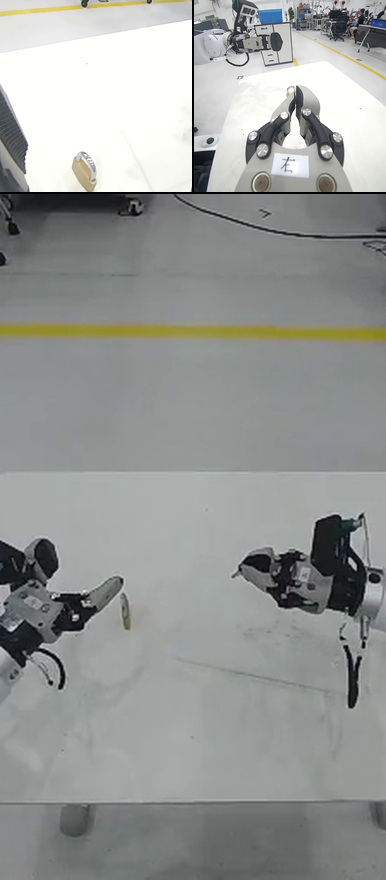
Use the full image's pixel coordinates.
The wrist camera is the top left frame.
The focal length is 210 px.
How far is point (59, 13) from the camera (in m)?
2.119
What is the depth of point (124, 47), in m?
0.562
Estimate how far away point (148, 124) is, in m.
0.390
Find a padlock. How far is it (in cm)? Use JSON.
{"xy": [85, 173], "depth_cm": 27.1}
